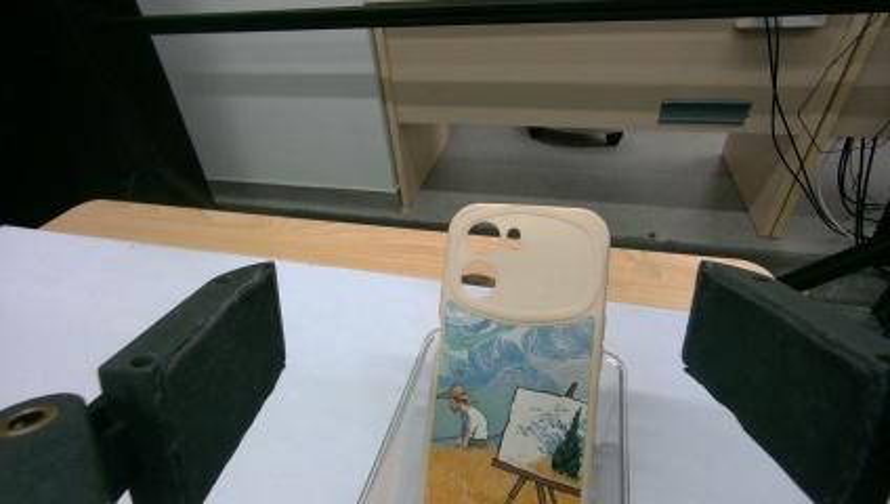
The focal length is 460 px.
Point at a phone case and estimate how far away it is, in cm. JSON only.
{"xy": [527, 263], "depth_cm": 22.6}
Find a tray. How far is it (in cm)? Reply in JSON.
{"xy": [385, 484], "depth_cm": 25.3}
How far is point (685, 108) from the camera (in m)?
1.215
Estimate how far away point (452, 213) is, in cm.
163.5
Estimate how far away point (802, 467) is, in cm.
6.9
